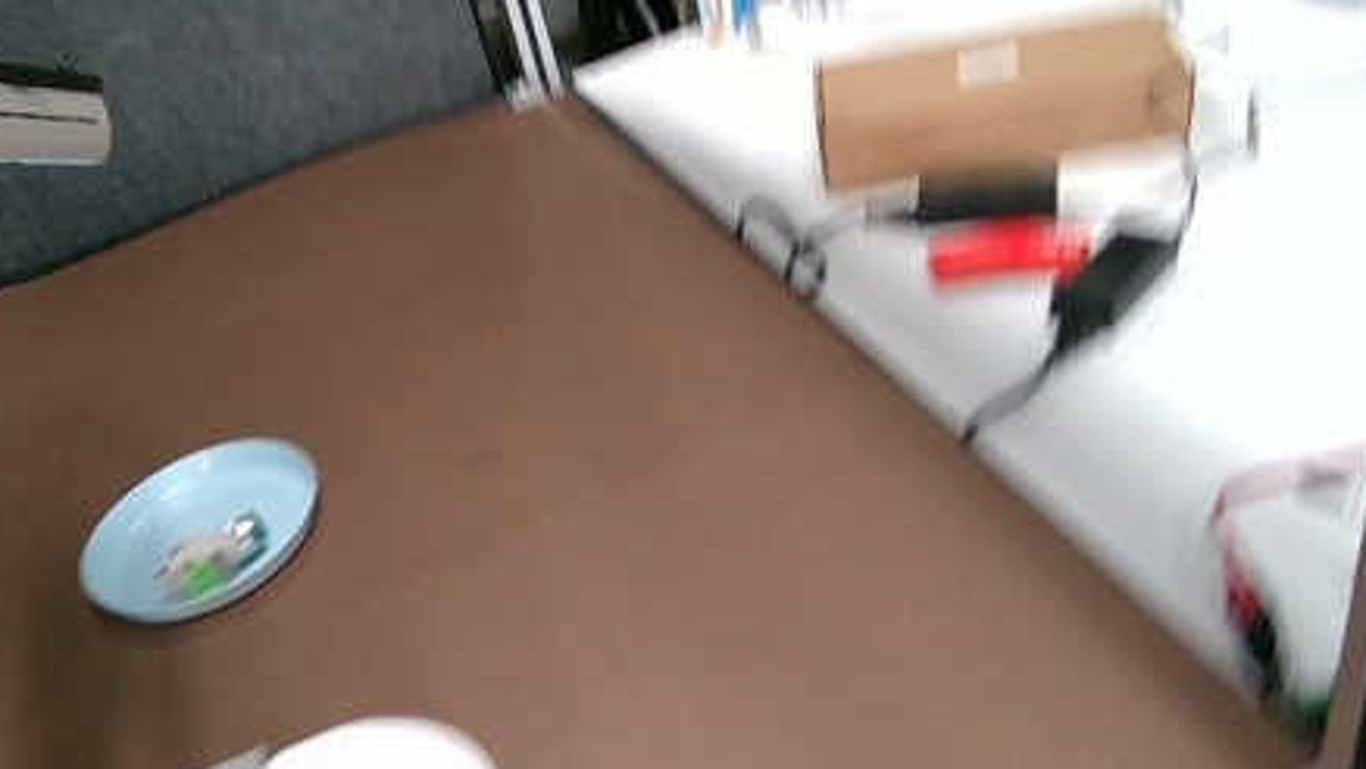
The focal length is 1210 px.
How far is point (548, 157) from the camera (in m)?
1.298
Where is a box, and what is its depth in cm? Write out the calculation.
Pixel: (1004, 98)
Edges: (821, 123), (1193, 76)
Size in pixels = √((1193 − 821)² + (123 − 76)²) = 375 px
Real size ≈ 29.6 cm
Distance = focal length × real size ÷ size in pixels = 1210 × 29.6 ÷ 375 = 95.5 cm
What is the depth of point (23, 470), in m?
1.068
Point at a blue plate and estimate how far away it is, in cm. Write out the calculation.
Pixel: (267, 479)
Edges: (88, 598), (313, 469)
Size in pixels = √((313 − 88)² + (598 − 469)²) = 259 px
Real size ≈ 18.6 cm
Distance = focal length × real size ÷ size in pixels = 1210 × 18.6 ÷ 259 = 86.9 cm
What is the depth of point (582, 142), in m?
1.305
